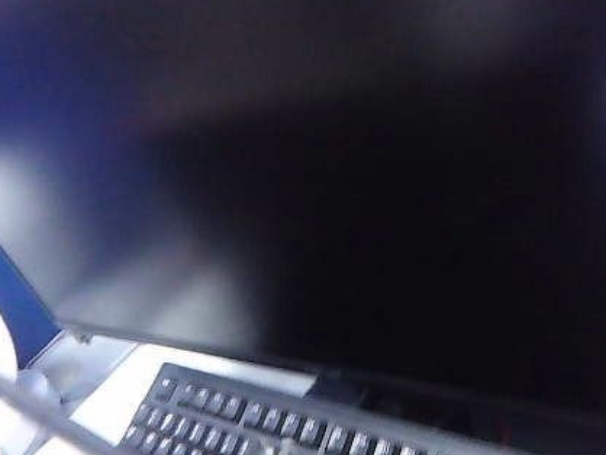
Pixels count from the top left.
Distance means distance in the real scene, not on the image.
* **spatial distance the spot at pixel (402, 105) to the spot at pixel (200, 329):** 27.1 cm
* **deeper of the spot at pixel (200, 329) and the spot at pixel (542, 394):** the spot at pixel (200, 329)
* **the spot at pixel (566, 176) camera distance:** 22.2 cm
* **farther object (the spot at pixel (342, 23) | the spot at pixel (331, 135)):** the spot at pixel (331, 135)
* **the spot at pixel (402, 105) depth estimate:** 24.0 cm
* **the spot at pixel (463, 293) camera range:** 29.0 cm
